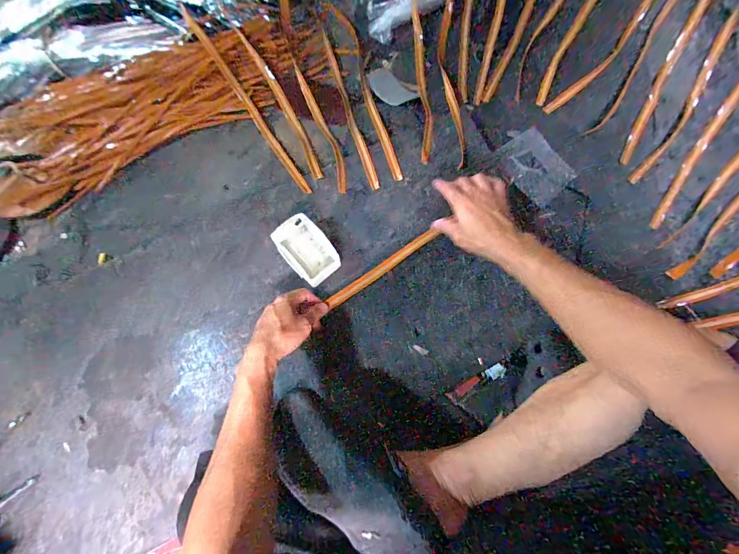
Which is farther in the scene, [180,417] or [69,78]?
[69,78]

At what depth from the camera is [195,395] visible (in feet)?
1.731

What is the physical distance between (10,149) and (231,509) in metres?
0.763

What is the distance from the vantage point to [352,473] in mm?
423

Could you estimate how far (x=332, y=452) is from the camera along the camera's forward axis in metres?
0.426

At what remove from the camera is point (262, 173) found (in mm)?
622

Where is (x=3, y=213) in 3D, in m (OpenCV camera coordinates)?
(-0.633, -0.109, 0.602)

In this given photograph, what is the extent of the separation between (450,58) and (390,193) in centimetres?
32.8

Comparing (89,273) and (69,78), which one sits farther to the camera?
(69,78)

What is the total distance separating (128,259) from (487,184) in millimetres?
606

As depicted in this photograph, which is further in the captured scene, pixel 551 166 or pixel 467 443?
pixel 551 166

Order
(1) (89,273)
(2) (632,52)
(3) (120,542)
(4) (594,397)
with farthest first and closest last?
(2) (632,52) > (1) (89,273) > (3) (120,542) > (4) (594,397)

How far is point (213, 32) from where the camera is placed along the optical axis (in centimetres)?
65.4

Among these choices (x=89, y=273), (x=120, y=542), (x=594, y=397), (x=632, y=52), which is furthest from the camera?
(x=632, y=52)

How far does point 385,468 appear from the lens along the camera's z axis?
438 mm

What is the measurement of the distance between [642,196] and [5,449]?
3.613 feet

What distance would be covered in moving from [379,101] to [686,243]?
23.65 inches

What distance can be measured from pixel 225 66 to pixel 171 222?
30.7 cm

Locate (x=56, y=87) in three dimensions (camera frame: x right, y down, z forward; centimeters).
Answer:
(-60.5, -36.5, 67.2)

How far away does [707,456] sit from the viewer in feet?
0.944

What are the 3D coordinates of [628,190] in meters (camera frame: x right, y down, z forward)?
(0.475, -0.158, 0.640)

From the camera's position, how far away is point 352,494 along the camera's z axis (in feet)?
1.344

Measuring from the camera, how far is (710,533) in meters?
0.290
